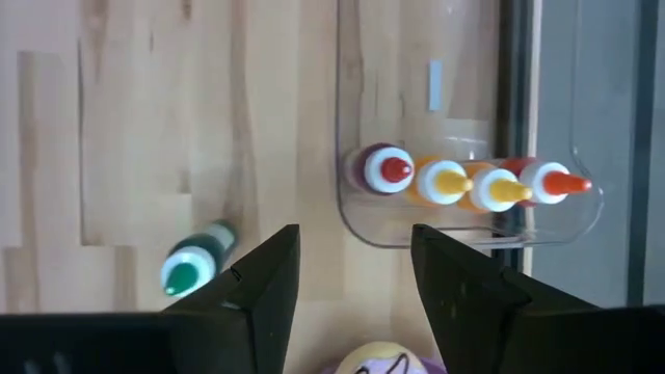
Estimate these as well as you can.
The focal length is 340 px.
**If you subtract the horizontal image position of the green bottle at 200,254 from that of the red cap at 396,167, measured from the left edge, is the result positive?**
yes

**Sliding the green bottle at 200,254 away from the red cap at 396,167? Push it left or right, as the camera sees it?**
left

